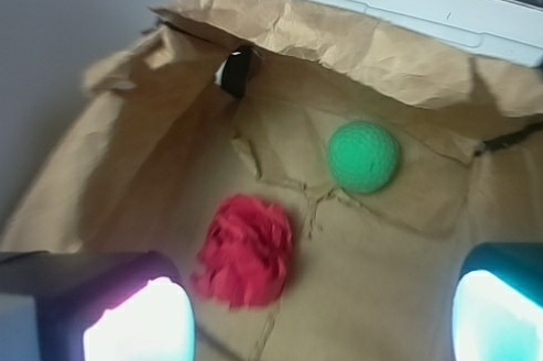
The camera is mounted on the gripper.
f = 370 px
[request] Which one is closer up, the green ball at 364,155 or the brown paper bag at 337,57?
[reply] The brown paper bag.
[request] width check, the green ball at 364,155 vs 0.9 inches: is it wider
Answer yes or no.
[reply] Yes.
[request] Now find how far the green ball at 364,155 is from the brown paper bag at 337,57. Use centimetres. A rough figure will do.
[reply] 8 centimetres.
